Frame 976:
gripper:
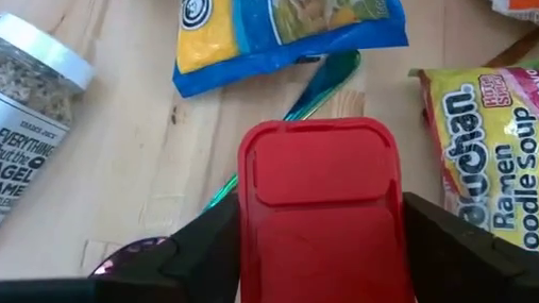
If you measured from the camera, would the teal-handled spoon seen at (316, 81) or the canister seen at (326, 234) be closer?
the canister
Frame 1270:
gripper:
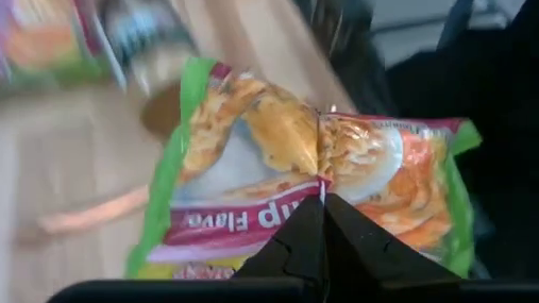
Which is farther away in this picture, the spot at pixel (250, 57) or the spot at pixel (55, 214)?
the spot at pixel (250, 57)
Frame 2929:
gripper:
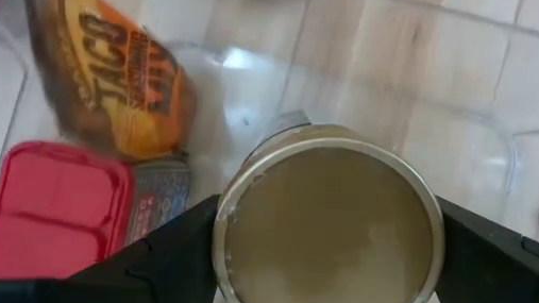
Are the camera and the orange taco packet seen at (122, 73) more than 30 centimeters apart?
no
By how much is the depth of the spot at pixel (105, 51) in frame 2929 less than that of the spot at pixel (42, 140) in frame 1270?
12 centimeters
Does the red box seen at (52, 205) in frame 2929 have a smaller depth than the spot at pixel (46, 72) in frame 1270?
yes
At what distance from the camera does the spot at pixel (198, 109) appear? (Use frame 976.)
19 centimeters
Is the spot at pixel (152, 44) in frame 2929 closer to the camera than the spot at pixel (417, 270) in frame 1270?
no
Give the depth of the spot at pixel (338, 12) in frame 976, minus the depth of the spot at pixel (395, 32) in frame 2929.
-5 centimeters
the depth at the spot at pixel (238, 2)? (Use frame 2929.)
21 centimeters
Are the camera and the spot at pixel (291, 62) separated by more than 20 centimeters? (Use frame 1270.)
yes
